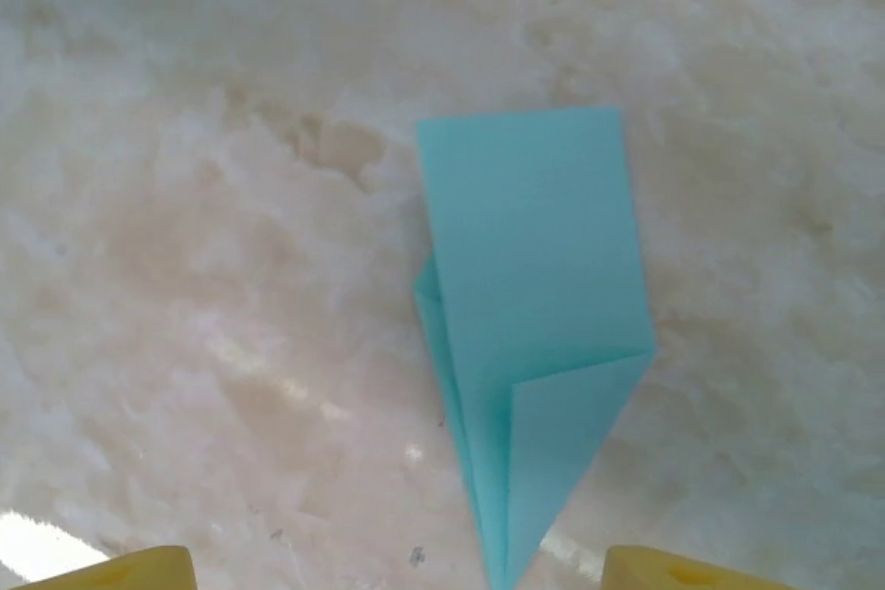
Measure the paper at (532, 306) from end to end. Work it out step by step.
Real size ≈ 16.7 cm
Edge pixels: (503, 115), (563, 501)
Size in pixels = sqrt((563 - 503)^2 + (501 - 115)^2) = 391 px
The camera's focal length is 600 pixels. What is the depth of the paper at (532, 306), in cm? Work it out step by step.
Depth = focal length * real size / size in pixels = 600 * 16.7 / 391 = 25.6 cm
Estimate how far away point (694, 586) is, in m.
0.076
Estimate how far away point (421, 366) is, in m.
0.256
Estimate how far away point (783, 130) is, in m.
0.280
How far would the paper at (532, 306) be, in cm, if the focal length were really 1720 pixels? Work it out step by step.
Depth = focal length * real size / size in pixels = 1720 * 16.7 / 391 = 73.5 cm
